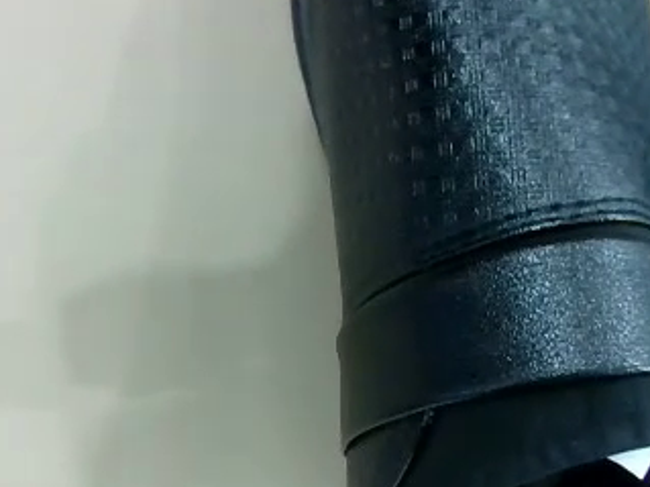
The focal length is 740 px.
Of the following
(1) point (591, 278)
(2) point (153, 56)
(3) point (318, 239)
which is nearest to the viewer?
(1) point (591, 278)

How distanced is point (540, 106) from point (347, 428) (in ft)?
0.230

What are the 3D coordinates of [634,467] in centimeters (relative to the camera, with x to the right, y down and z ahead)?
(6.9, 4.7, 14.9)

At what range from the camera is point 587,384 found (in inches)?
4.35

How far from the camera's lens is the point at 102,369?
0.200m

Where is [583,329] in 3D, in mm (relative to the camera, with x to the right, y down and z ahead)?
(41, 13, 112)

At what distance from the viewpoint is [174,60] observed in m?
0.178

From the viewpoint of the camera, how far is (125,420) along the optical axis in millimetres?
206

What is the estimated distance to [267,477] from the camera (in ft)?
0.715

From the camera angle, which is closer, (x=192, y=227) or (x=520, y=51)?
(x=520, y=51)

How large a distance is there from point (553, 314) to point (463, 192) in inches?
1.02

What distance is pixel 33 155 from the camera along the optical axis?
0.180 metres

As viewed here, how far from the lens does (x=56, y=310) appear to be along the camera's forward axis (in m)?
0.194

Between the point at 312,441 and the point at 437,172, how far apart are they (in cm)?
11.5

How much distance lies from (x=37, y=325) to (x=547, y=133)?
0.469 feet

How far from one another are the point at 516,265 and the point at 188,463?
13.5 cm

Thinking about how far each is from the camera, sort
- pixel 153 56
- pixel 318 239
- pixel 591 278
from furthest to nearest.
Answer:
pixel 318 239 → pixel 153 56 → pixel 591 278

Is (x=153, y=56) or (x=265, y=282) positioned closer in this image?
(x=153, y=56)

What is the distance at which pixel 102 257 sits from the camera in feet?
0.626

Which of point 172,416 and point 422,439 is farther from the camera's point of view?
point 172,416

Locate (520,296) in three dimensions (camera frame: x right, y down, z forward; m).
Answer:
(0.032, 0.008, 0.116)

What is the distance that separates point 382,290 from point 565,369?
38 millimetres

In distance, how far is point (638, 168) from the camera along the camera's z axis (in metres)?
0.128
